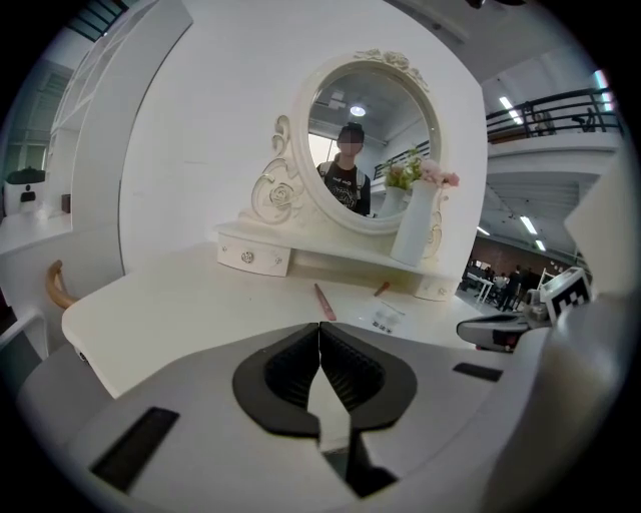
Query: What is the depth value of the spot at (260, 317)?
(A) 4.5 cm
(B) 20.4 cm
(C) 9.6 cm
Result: B
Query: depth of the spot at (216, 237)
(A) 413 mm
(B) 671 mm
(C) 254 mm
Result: A
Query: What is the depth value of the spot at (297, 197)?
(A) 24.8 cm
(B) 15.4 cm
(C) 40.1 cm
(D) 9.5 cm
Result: C
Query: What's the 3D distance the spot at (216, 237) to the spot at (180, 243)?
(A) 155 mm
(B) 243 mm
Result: A
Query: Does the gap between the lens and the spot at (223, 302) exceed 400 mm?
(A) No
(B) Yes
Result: A
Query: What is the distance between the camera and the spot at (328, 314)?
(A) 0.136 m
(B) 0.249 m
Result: B
